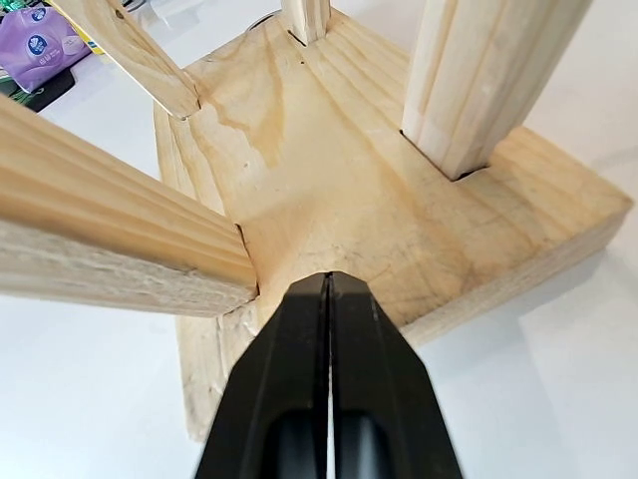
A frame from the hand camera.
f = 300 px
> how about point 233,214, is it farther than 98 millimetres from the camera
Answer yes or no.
Yes.
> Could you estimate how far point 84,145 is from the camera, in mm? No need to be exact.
Around 83 millimetres.
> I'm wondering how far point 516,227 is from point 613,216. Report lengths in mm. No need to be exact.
Around 28 millimetres.
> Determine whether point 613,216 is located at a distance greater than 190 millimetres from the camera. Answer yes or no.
No.
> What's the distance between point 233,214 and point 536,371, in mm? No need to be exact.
Around 142 millimetres.
